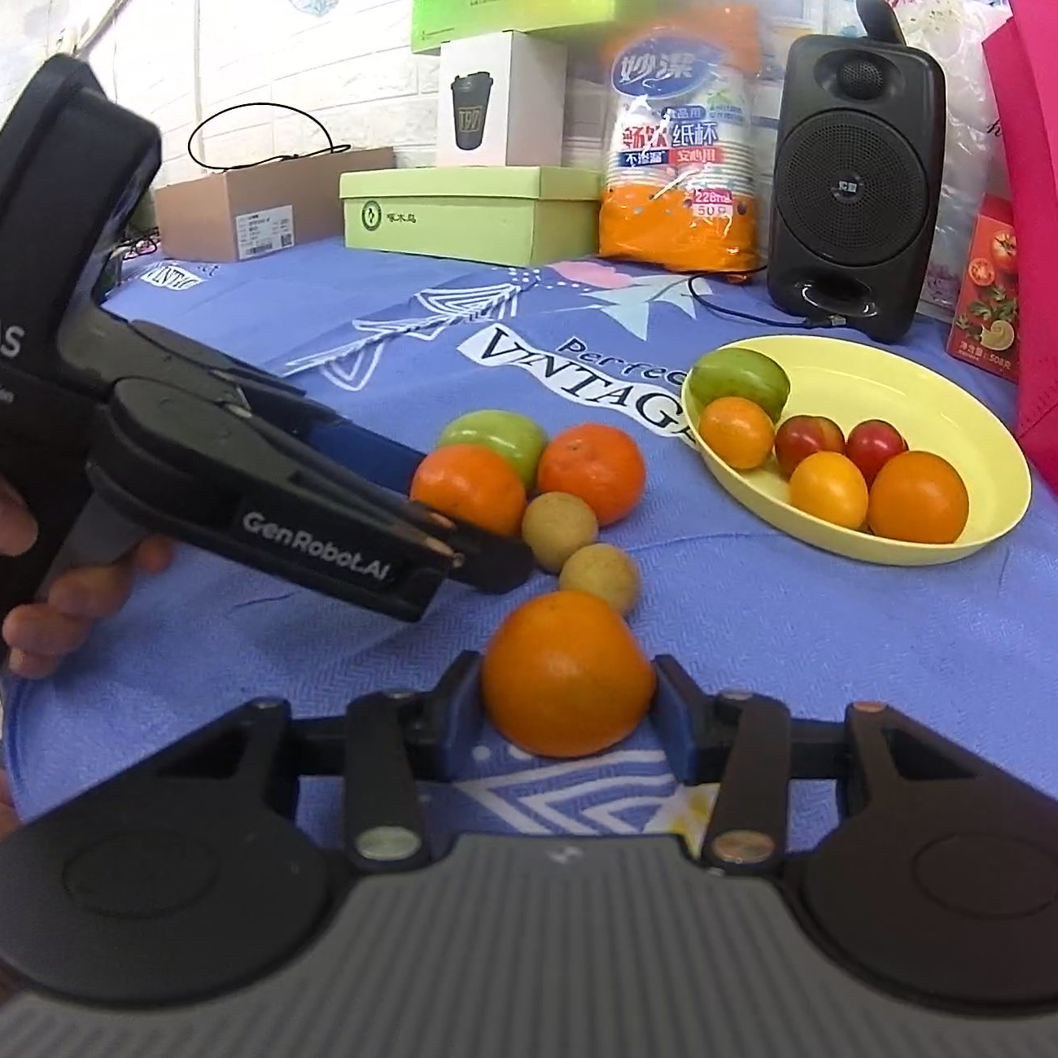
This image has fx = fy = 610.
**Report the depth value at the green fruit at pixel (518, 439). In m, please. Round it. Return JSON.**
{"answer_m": 0.23}

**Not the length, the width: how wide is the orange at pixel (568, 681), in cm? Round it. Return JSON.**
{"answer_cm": 4}

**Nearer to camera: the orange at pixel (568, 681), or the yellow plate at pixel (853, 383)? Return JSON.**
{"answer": "orange"}

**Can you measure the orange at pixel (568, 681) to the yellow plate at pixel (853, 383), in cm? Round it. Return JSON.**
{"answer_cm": 29}

